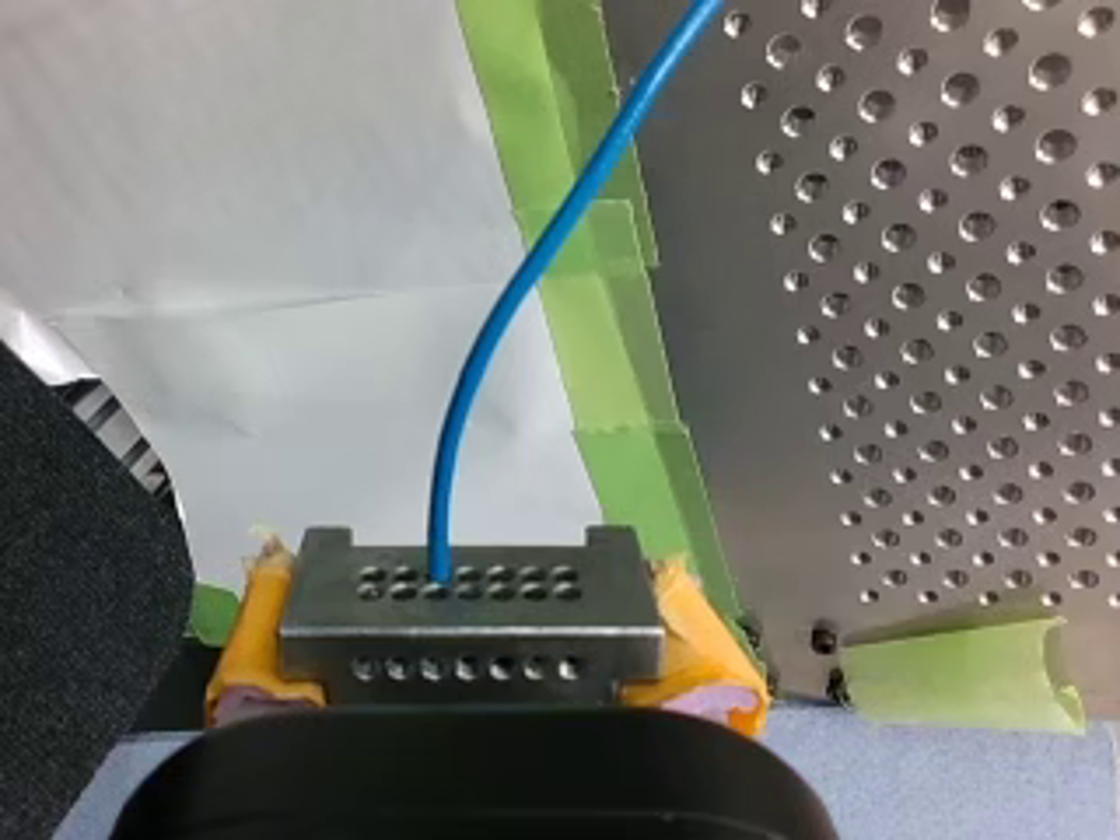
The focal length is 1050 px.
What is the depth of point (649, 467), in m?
0.395
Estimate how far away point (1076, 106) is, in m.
0.262
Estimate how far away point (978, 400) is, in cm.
32.7
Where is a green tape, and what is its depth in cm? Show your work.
Pixel: (953, 677)
Endpoints: (857, 701), (1058, 676)
Apparent size = √((1058 - 857)² + (701 - 676)²) = 203 px
Physical size ≈ 7.4 cm
Depth = focal length × physical size / apparent size = 1050 × 7.4 / 203 = 38.3 cm
